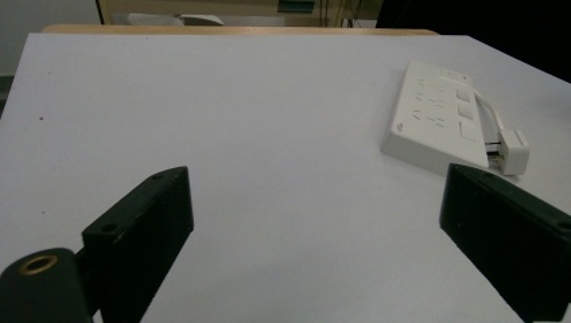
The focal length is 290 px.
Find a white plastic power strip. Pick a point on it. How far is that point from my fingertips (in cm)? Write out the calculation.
Where the fingertips would meet: pixel (310, 181), depth ≈ 11.4 cm
White plastic power strip: pixel (432, 137), depth ≈ 26.2 cm
Forward = object depth - fingertip depth = 26.2 - 11.4 = 14.8 cm
Right of the fingertips ≈ 12.3 cm
Down from the fingertips ≈ -2.9 cm
Total distance = sqrt(forward^2 + right^2 + down^2) = sqrt(14.8^2 + 12.3^2 + (-2.9)^2) = 19.5 cm
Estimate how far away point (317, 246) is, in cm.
18.7
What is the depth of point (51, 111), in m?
0.25
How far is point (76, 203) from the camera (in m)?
0.18
